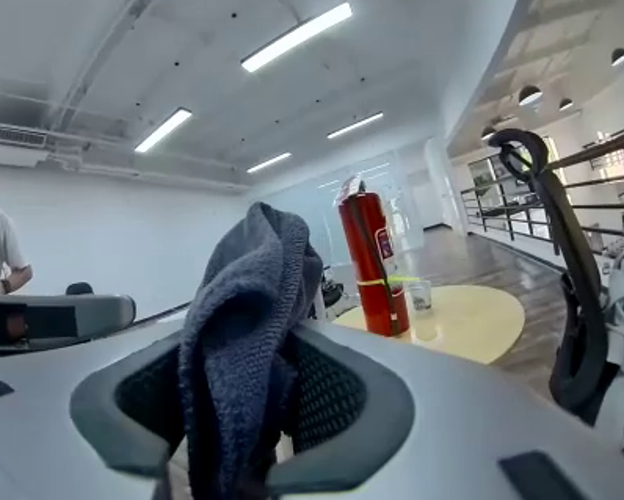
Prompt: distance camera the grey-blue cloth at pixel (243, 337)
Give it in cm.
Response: 8

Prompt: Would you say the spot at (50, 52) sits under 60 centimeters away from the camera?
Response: no

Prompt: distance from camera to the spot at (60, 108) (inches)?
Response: 63

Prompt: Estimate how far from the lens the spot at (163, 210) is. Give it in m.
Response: 4.37

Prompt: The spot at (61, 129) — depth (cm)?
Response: 197

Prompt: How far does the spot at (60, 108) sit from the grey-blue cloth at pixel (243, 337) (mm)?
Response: 3991

